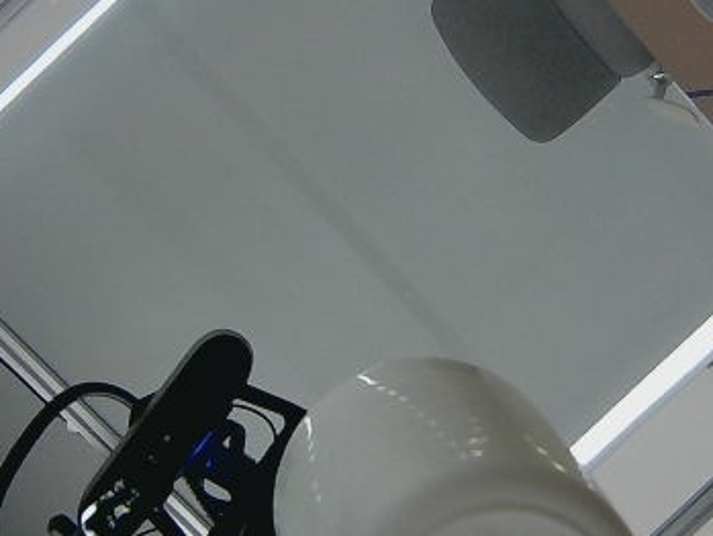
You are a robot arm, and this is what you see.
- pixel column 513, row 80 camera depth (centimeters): 211
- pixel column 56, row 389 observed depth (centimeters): 128
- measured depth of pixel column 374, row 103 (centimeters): 231
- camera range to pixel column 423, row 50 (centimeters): 230
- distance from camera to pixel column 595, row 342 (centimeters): 246
